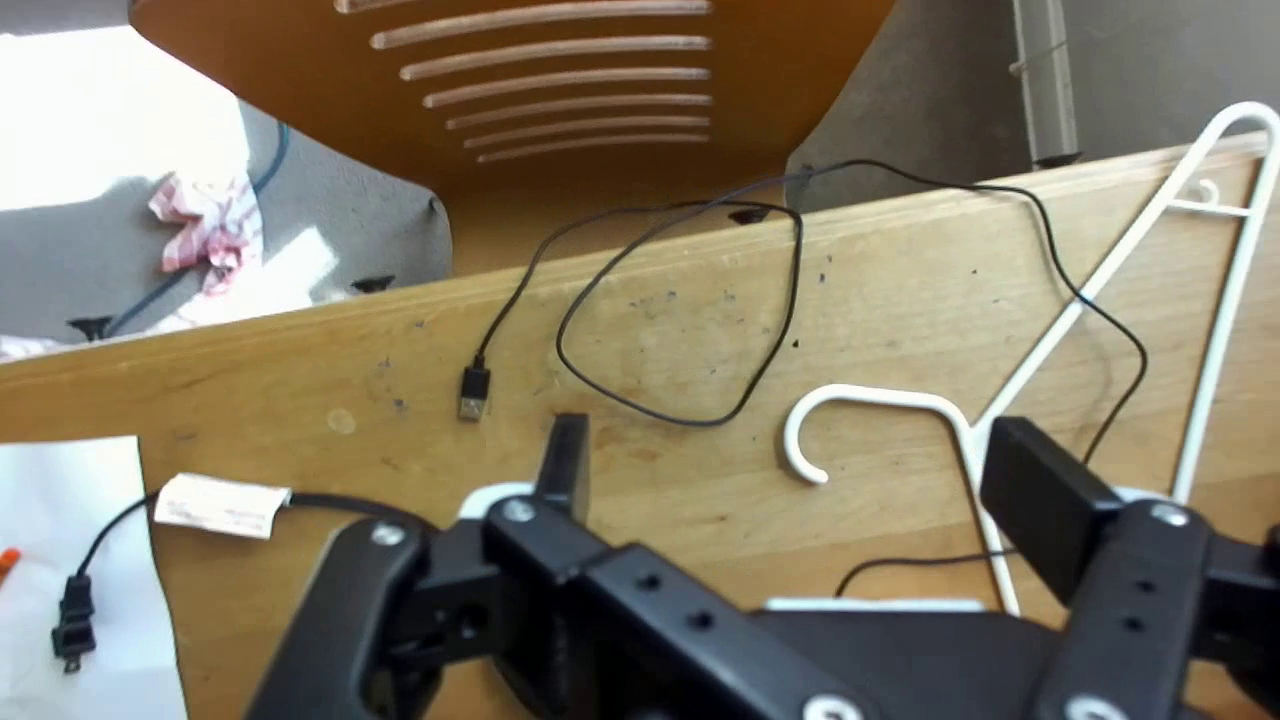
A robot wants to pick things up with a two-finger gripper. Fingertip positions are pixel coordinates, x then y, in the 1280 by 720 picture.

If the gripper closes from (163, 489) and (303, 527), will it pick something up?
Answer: Yes

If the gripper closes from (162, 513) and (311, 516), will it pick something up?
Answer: Yes

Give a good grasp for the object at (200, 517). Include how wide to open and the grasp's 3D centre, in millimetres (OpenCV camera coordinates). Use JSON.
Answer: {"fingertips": [[236, 547], [246, 448]], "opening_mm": 61, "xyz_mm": [-238, 80, 433]}

